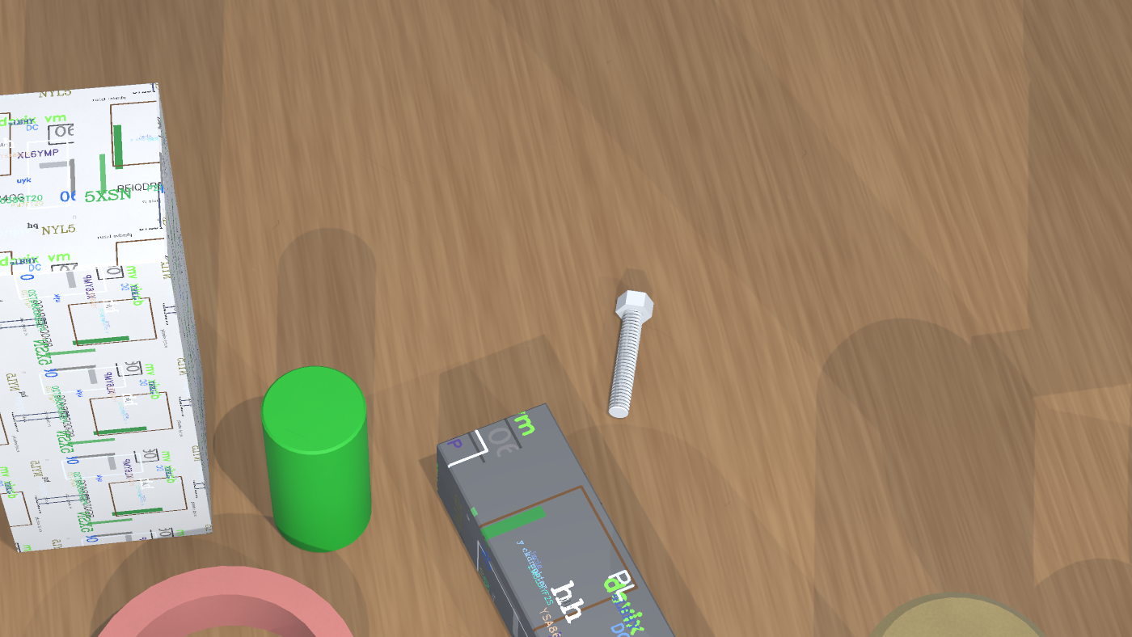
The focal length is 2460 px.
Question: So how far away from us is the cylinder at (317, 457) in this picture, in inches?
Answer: about 33.6 in

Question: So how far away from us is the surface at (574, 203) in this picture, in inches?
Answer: about 39.6 in

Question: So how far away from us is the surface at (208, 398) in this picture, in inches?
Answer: about 37.2 in

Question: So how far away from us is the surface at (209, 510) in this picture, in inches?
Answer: about 35.4 in

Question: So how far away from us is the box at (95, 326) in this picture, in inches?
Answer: about 31.2 in

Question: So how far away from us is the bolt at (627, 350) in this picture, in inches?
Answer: about 37.6 in

